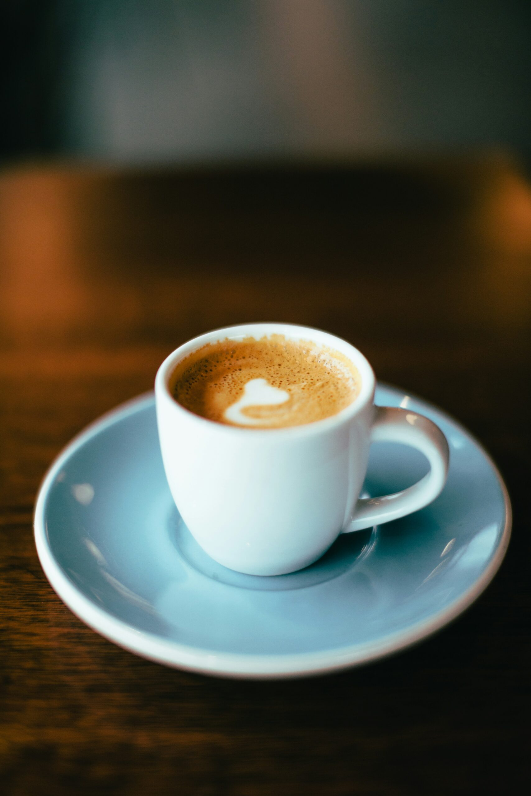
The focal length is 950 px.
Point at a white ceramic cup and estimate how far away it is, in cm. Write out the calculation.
Pixel: (286, 469)
Edge pixels: (167, 471), (447, 464)
Span in the image = √((447 − 167)² + (471 − 464)²) = 280 px
Actual span ≈ 7.7 cm
Distance from the camera = focal length × actual span / span in the image = 950 × 7.7 / 280 = 26.1 cm
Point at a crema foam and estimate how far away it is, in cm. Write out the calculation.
Pixel: (266, 382)
Edge pixels: (172, 382), (360, 382)
Span in the image = 360 − 172 = 188 px
Actual span ≈ 5.8 cm
Distance from the camera = focal length × actual span / span in the image = 950 × 5.8 / 188 = 29.3 cm
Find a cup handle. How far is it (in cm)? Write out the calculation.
Pixel: (419, 490)
Edge pixels: (380, 524), (424, 417)
Span in the image = √((424 − 380)² + (524 − 417)²) = 116 px
Actual span ≈ 3.3 cm
Distance from the camera = focal length × actual span / span in the image = 950 × 3.3 / 116 = 27.0 cm
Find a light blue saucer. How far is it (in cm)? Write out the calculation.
Pixel: (261, 615)
Edge pixels: (38, 552), (497, 564)
Span in the image = √((497 − 38)² + (564 − 552)²) = 459 px
Actual span ≈ 12.6 cm
Distance from the camera = focal length × actual span / span in the image = 950 × 12.6 / 459 = 26.1 cm
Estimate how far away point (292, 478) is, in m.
0.252
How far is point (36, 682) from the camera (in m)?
0.243
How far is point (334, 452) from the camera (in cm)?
25.5
